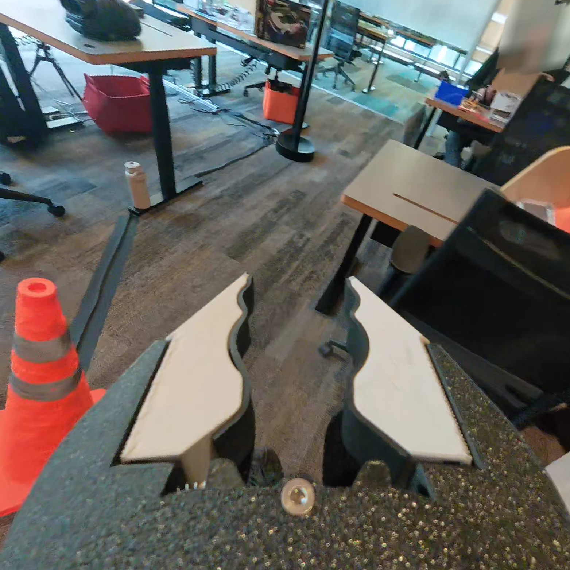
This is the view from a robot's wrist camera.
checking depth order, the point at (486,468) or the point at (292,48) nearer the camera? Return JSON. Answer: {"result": "point at (486,468)"}
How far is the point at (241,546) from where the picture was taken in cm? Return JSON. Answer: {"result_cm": 4.3}
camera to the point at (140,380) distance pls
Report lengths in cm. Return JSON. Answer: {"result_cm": 8.0}
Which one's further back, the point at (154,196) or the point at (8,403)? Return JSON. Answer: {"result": "point at (154,196)"}
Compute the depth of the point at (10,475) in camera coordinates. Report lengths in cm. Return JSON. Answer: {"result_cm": 78.2}
